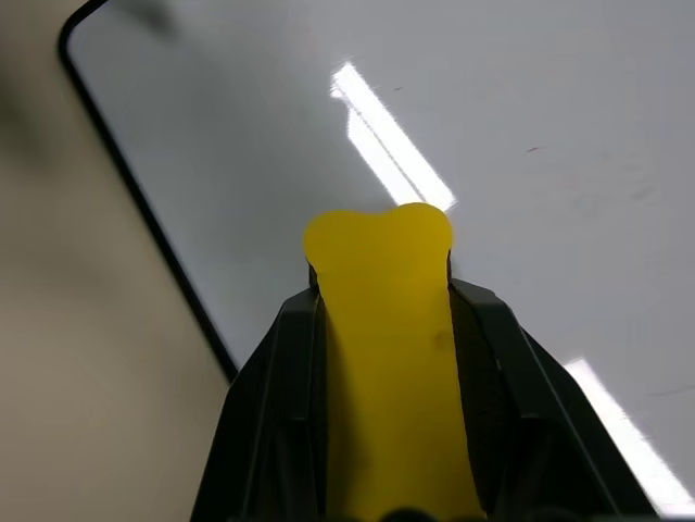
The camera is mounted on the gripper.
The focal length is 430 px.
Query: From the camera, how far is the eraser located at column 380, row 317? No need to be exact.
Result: 0.09 m
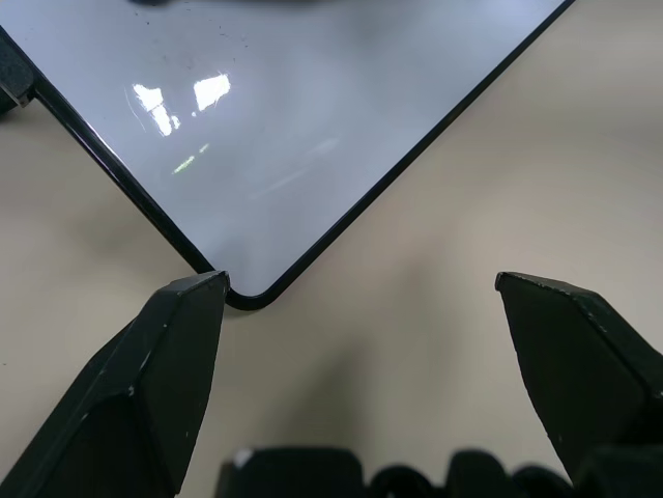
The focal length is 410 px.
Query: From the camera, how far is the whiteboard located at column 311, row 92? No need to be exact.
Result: 0.15 m
